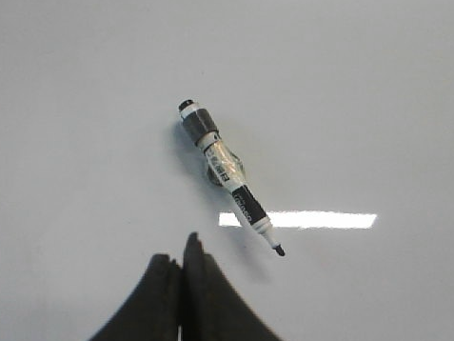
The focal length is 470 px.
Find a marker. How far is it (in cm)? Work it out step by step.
Location: (197, 121)
Endpoints: (184, 102), (282, 255)
Apparent size = sqrt((282 - 184)**2 + (255 - 102)**2) = 182 px
Real size ~ 13.6 cm
Depth = focal length * real size / apparent size = 470 * 13.6 / 182 = 35.1 cm
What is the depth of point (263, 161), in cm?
37.3
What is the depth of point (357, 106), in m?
0.379
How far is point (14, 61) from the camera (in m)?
0.383
